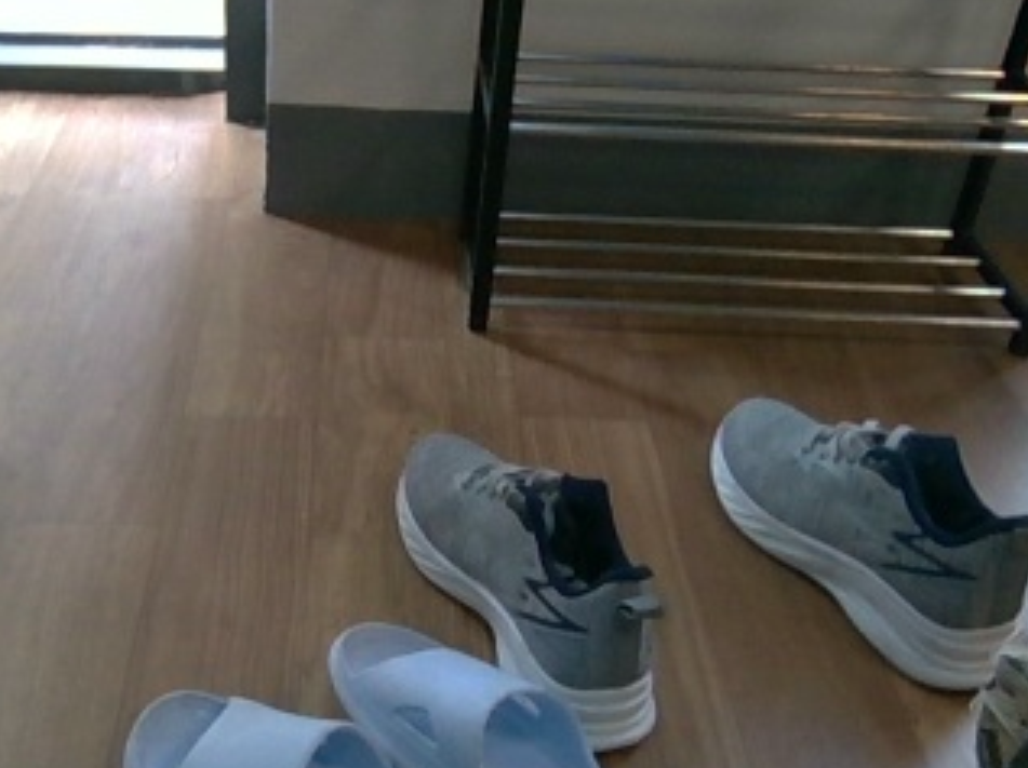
(1) To grasp the angled sneaker near (517, 542), what opening width is needed? Tell me briefly.
Solution: roughly 9.7 cm
(2) what length is the angled sneaker near (517, 542)
Tell me briefly.
Solution: Maybe 22.1 cm.
